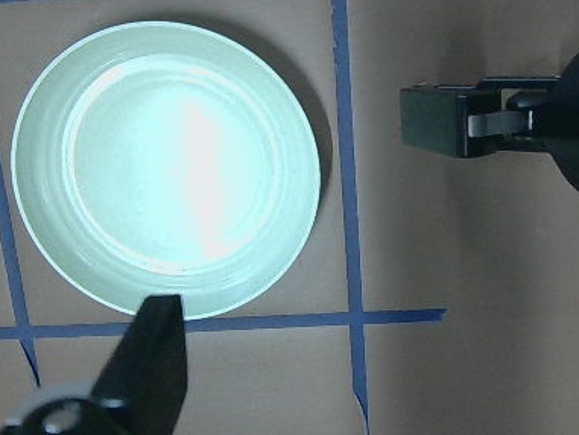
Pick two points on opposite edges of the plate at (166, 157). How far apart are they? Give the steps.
Real size: about 19.7 cm
Edges: (11, 153), (319, 184)
Apparent size = sqrt((319 - 11)^2 + (184 - 153)^2) = 310 px
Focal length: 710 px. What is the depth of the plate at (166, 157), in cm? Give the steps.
Distance = focal length * real size / apparent size = 710 * 19.7 / 310 = 45.1 cm
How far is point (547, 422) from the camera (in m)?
0.515
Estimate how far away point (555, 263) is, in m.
0.485
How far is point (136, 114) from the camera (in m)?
0.460
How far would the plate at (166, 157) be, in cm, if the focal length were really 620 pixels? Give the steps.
Distance = focal length * real size / apparent size = 620 * 19.7 / 310 = 39.4 cm
